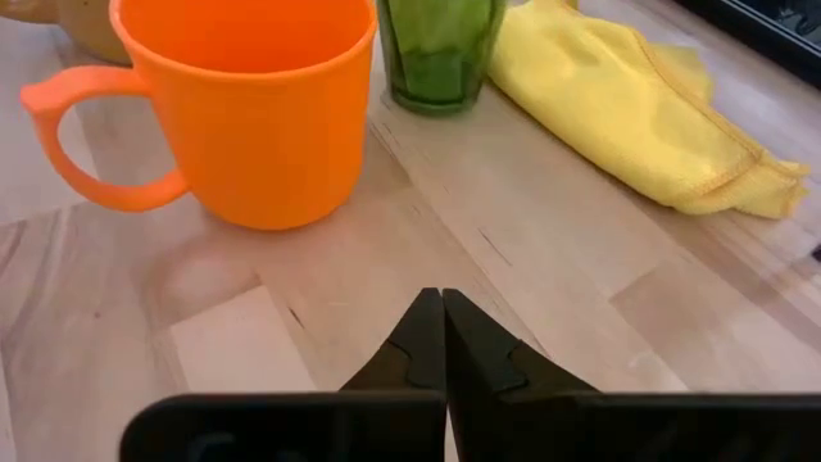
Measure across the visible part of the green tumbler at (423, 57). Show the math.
Actual size: about 6.2 cm
Edges: (384, 57), (489, 57)
Size in pixels = 489 - 384 = 105 px
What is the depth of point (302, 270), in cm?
18.8
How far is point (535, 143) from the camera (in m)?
0.262
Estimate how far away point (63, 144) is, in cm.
20.8
